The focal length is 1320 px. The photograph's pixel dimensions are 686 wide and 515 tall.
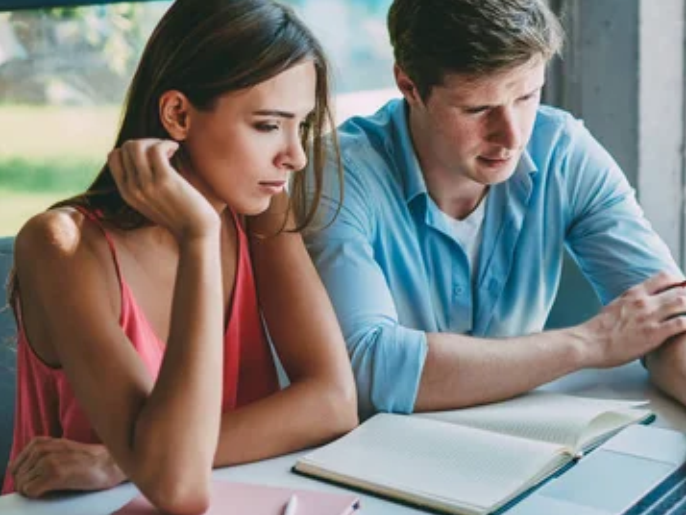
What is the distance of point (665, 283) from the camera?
1.79 m

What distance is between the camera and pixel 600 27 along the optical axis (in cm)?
273

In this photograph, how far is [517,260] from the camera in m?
1.97

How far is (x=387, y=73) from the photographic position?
9.49ft

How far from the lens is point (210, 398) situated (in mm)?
1348

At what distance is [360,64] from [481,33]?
113 centimetres

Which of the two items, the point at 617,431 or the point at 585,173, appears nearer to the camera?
the point at 617,431

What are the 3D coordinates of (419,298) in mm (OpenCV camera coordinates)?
(112, 60, 1924)

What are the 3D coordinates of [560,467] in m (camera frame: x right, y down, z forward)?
(0.23, 0.22, 1.40)

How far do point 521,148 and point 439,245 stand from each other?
215mm

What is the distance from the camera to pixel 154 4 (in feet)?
8.53

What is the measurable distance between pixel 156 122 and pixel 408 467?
1.69 ft

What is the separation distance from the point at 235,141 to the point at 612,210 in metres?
0.69

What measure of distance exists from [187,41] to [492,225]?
606mm

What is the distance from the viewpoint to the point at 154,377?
4.96ft

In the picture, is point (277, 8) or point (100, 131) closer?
point (277, 8)

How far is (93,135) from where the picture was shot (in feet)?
8.66

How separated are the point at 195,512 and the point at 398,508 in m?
0.20

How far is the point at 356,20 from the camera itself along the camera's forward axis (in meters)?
2.82

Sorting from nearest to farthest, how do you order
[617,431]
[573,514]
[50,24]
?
[573,514] → [617,431] → [50,24]

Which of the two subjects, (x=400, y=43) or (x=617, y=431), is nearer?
(x=617, y=431)

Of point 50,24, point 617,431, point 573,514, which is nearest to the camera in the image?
point 573,514

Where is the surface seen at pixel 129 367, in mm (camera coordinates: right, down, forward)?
(-221, 115, 1383)
